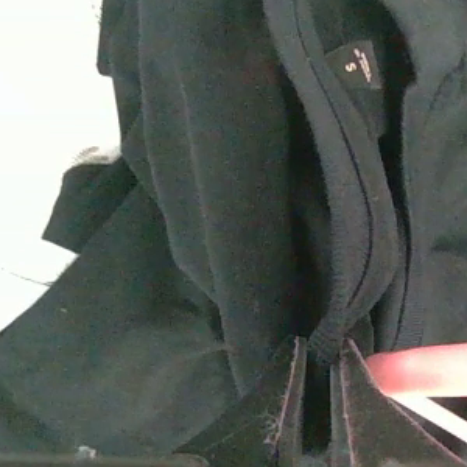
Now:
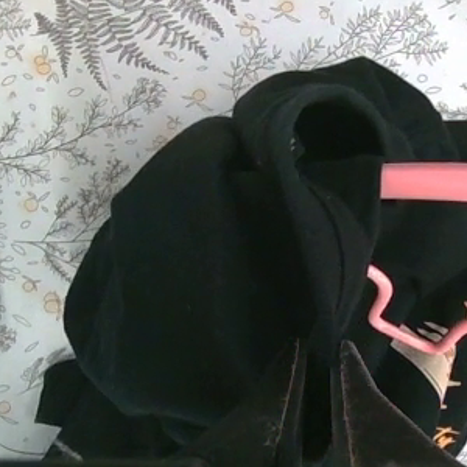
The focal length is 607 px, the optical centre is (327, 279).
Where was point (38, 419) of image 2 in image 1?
[47, 234]
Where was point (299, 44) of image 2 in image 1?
out of view
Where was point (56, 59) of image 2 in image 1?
out of view
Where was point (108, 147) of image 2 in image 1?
out of view
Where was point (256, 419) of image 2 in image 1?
on the gripper
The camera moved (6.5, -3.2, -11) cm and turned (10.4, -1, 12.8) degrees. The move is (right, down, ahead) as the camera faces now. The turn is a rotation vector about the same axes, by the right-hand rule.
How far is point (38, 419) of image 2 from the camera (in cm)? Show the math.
Same point in image 1: (47, 234)
Lens distortion: small
Without the rotation = (47, 234) rotated by (-10.4, 1, -12.8) degrees = (66, 406)
Shift in x = 66 - 38 = 28 px
Pixels from centre = 66 - 327 = -261 px
Depth = (focal length * move right - pixels from centre * move ahead) / shift = (607 * 6.5 - (-261) * (-11)) / 28 = (3945.5 - 2871) / 28 = 1074.5 / 28 = 38.4 cm
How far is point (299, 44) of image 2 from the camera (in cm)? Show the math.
Same point in image 1: out of view, so can't triangulate
Depth by eye ~ 42.3 cm
